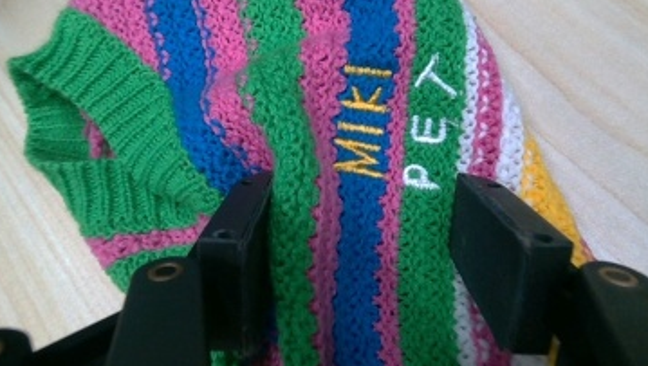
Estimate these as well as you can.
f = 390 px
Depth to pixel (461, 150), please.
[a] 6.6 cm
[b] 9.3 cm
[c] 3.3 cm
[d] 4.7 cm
[b] 9.3 cm
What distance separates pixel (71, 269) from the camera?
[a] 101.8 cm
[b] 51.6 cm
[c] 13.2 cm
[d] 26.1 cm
[c] 13.2 cm
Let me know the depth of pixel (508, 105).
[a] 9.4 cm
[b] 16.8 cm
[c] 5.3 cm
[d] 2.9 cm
[a] 9.4 cm
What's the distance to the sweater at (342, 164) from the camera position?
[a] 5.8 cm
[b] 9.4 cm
[b] 9.4 cm
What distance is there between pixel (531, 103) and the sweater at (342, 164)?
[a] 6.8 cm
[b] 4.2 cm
[a] 6.8 cm
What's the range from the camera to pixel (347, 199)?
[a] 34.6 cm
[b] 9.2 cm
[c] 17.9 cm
[b] 9.2 cm
